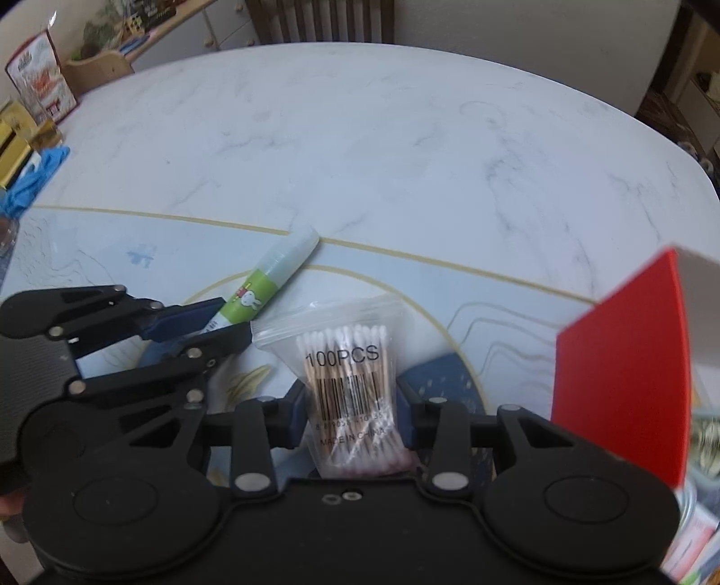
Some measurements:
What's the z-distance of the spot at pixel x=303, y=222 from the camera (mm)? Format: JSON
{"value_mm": 231}
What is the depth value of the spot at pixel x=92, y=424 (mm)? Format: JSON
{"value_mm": 93}
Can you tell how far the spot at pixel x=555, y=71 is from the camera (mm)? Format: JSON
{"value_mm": 718}
